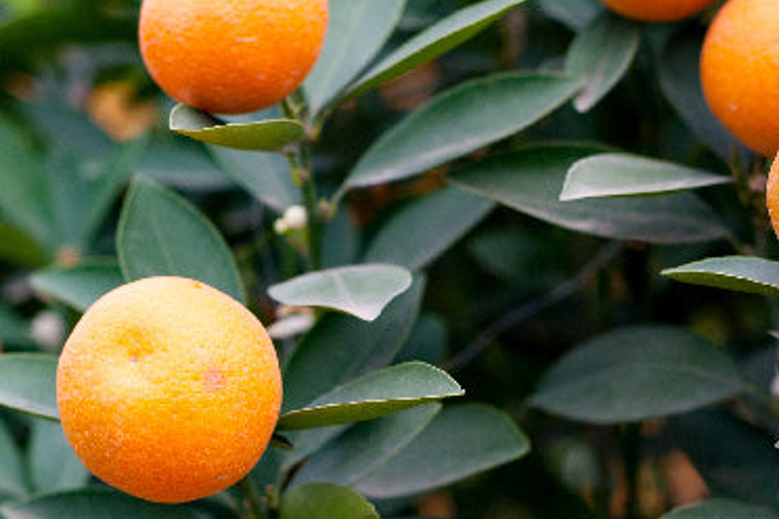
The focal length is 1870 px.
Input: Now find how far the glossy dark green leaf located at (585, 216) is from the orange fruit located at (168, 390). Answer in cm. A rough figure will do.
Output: 13
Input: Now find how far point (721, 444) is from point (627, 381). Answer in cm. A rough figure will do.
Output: 4
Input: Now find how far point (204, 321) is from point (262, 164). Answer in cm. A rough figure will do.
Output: 11
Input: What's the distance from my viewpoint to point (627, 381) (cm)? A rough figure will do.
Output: 48
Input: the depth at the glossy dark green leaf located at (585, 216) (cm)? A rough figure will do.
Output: 45
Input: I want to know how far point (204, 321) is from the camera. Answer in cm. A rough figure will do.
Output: 38
